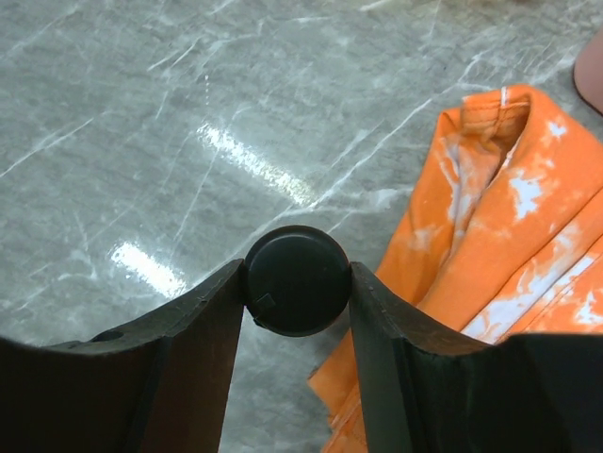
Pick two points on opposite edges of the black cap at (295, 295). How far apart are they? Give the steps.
Real size ≈ 3.9 cm
Opposite edges: (295, 226), (295, 336)
Size in pixels = 336 - 226 = 110 px
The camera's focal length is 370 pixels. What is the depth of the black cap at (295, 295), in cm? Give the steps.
Distance = focal length · real size / size in pixels = 370 · 3.9 / 110 = 13.1 cm
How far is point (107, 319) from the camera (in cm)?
23.5
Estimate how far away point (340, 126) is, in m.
0.25
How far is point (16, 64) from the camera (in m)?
0.24
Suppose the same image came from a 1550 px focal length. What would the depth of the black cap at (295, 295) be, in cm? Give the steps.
Distance = focal length · real size / size in pixels = 1550 · 3.9 / 110 = 55.0 cm
